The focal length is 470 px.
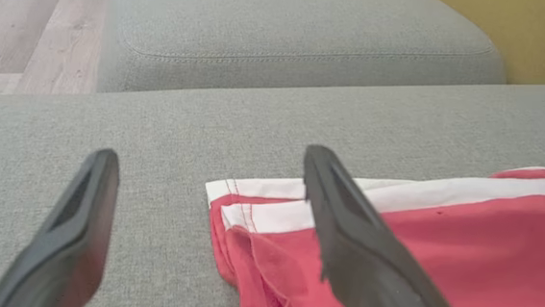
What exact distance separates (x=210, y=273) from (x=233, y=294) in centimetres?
1.6

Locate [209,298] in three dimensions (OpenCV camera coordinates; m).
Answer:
(-0.031, 0.070, 0.229)

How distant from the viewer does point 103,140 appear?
32.9 centimetres

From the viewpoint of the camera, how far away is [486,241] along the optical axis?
9.24 inches

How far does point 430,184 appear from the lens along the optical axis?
25.2 centimetres

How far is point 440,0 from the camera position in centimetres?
88.5

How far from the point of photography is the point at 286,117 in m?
0.384

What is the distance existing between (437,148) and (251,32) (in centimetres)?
31.9

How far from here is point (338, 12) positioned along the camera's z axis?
2.167 feet

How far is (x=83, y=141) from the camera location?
1.074 feet

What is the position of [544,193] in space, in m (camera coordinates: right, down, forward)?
(0.129, 0.019, 0.242)

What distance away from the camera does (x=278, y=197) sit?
0.903 feet

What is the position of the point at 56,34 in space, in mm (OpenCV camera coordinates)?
(-669, -370, 1362)

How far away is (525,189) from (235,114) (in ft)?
0.687

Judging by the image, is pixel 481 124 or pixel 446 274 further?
pixel 481 124

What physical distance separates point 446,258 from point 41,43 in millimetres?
1358

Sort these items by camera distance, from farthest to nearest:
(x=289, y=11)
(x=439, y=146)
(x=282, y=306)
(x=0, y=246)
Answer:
(x=289, y=11) → (x=439, y=146) → (x=0, y=246) → (x=282, y=306)

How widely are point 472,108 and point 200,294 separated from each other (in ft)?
1.000

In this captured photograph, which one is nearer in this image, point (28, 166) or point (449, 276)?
point (449, 276)

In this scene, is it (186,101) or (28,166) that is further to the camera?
(186,101)

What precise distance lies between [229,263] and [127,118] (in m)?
0.176

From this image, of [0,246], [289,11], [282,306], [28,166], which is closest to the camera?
[282,306]

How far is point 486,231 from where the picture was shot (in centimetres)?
23.4
